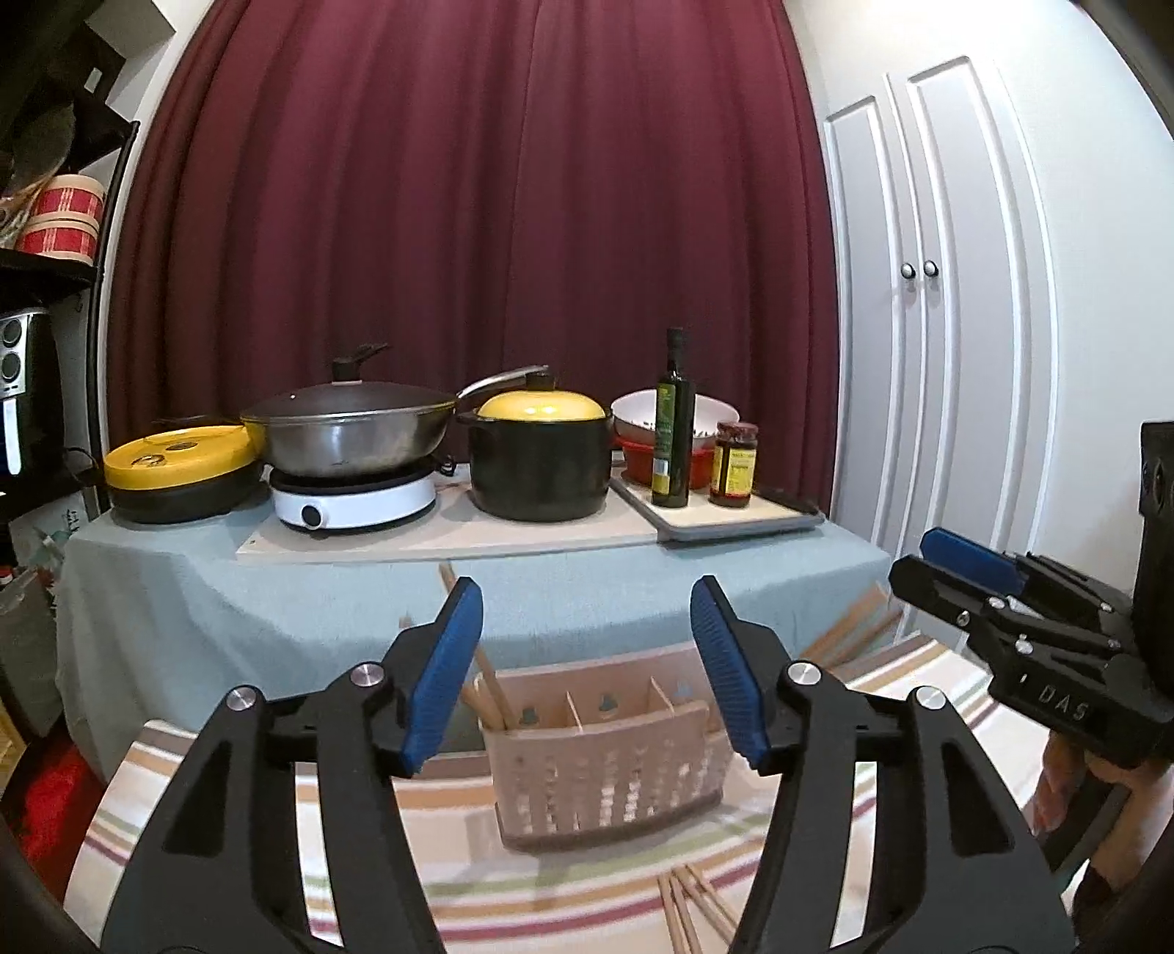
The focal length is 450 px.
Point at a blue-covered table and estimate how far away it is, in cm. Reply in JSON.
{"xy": [588, 595], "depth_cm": 51.2}
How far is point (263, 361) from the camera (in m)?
0.754
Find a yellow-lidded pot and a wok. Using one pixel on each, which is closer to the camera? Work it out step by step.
Yellow-lidded pot: at (540, 463), depth ≈ 60.9 cm
Wok: at (353, 434), depth ≈ 47.8 cm
Depths: 47.8 < 60.9
Closer to the camera: wok
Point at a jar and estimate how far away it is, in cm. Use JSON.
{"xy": [736, 467], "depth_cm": 66.0}
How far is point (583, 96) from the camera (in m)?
0.769
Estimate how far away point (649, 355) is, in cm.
100.1
